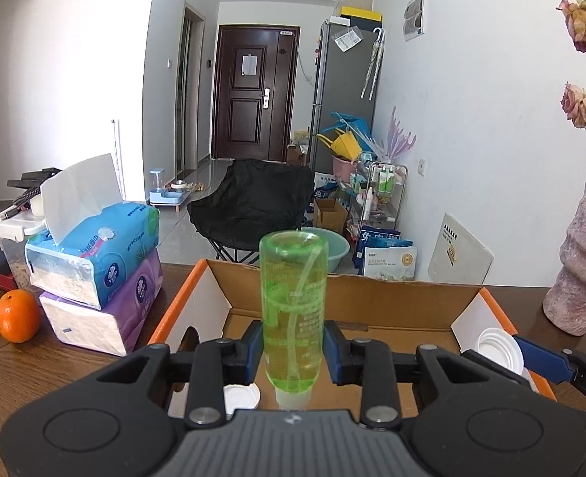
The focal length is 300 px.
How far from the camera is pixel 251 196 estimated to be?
1.56m

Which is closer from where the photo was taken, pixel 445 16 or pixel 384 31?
pixel 445 16

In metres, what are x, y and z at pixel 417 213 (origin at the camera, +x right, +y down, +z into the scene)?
(0.713, -0.147, 1.642)

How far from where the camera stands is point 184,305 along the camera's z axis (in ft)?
0.82

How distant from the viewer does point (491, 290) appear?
43.6 cm

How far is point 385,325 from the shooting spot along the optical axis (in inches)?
13.32

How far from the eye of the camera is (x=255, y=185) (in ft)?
5.14

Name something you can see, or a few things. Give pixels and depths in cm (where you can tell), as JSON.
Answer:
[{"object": "black folding chair", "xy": [251, 209], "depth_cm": 153.7}, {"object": "white lid", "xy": [500, 349], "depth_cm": 14.9}, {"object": "green bottle", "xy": [294, 302], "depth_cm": 12.3}, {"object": "white cap", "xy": [241, 398], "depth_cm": 22.3}, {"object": "open cardboard box", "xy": [336, 294], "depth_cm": 32.3}, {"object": "dark wooden table", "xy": [33, 371]}]

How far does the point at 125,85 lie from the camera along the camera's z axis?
78.59 inches

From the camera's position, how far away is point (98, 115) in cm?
207.6

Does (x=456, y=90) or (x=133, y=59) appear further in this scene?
(x=133, y=59)

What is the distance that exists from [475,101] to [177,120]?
2991 mm

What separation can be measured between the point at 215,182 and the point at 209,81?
169.6 centimetres

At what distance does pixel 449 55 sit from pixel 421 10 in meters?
0.56

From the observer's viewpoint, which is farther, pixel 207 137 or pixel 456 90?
pixel 207 137

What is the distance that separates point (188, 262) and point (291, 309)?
1.86 metres

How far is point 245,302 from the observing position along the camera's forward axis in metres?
0.34

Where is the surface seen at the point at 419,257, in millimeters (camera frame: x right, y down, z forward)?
(695, 100, 1564)
